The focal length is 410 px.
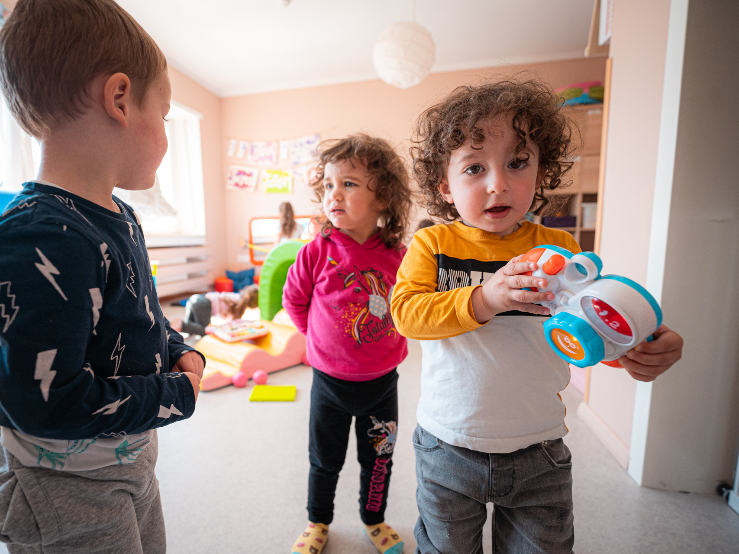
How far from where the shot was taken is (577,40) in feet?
12.4

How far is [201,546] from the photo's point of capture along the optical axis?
104 centimetres

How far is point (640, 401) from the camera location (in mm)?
1274

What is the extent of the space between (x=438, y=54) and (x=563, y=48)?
118cm

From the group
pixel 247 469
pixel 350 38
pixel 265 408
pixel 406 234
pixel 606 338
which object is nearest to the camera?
pixel 606 338

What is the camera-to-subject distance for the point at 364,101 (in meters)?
4.41

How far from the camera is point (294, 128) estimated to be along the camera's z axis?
4.58m

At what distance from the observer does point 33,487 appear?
50 centimetres

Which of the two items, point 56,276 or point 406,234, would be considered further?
point 406,234

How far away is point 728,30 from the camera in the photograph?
1.07 m

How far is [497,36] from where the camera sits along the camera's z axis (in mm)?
3648

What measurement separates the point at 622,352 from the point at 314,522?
882mm

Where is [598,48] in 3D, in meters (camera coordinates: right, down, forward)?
(1.07, -1.07, 1.93)

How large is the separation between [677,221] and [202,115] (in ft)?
15.0

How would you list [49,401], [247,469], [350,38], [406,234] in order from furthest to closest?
[350,38], [247,469], [406,234], [49,401]

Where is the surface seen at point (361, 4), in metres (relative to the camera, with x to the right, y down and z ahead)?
(-0.06, -2.04, 3.04)

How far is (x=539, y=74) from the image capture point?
0.75 metres

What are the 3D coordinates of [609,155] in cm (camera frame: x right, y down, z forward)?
(89, -45, 153)

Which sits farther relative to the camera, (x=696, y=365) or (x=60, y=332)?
(x=696, y=365)

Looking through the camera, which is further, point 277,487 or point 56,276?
point 277,487

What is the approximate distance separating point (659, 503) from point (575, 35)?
387 cm

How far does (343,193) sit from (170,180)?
4162 millimetres

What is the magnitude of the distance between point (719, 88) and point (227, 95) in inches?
190
